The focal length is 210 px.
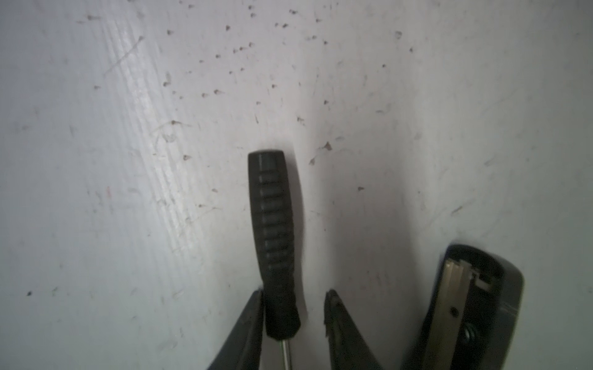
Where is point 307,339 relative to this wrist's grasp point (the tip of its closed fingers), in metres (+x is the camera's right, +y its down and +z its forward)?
(0.007, 0.023, 0.009)

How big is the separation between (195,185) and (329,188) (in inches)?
2.35

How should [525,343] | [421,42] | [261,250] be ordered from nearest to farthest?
[261,250]
[421,42]
[525,343]

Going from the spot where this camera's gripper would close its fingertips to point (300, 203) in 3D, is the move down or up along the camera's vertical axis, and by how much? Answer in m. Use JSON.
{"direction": "up", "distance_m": 0.041}

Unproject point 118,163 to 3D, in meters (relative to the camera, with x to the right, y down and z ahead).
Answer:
(-0.070, -0.007, 0.082)

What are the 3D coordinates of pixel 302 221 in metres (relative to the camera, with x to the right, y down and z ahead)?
(0.003, 0.017, 0.098)

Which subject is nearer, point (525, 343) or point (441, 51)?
point (441, 51)

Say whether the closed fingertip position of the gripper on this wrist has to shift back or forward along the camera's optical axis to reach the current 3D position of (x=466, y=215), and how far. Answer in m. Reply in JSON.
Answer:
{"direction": "forward", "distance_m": 0.020}

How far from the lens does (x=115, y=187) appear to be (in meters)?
0.083

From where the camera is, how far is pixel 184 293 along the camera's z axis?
0.091 metres

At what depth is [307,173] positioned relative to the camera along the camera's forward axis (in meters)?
0.096

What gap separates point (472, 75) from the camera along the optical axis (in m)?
0.108

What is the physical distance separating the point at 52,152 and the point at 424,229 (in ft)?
0.549

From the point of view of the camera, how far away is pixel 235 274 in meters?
0.094

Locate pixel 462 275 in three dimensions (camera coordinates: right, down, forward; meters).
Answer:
(0.080, 0.042, 0.099)

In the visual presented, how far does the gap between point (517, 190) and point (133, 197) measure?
19.8 cm

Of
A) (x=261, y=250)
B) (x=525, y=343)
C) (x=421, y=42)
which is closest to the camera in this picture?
(x=261, y=250)

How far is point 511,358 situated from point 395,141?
0.153 m

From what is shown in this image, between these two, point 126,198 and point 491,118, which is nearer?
point 126,198

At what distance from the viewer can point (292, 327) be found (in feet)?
0.287

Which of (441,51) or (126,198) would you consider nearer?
(126,198)

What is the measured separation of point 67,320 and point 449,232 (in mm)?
181

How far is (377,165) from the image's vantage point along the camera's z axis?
103 mm

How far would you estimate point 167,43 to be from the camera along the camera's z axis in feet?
0.269

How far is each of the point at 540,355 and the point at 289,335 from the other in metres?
0.175

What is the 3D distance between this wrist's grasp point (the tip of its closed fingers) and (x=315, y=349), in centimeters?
3.3

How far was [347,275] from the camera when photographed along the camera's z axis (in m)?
0.104
